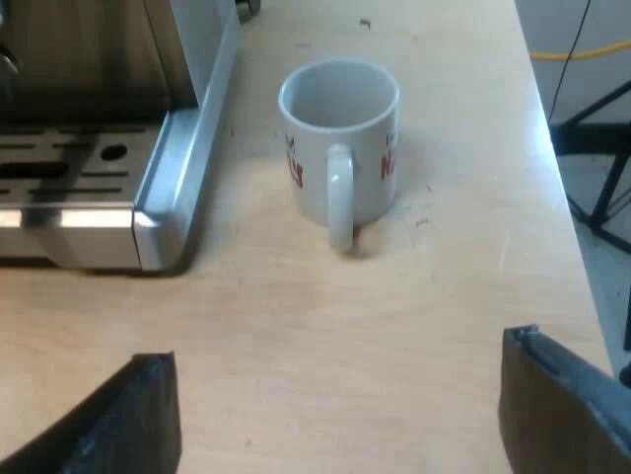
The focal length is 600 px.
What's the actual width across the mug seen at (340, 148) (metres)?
roughly 0.076m
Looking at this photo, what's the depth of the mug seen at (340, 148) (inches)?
roughly 15.1in
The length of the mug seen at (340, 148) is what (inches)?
roughly 5.4in
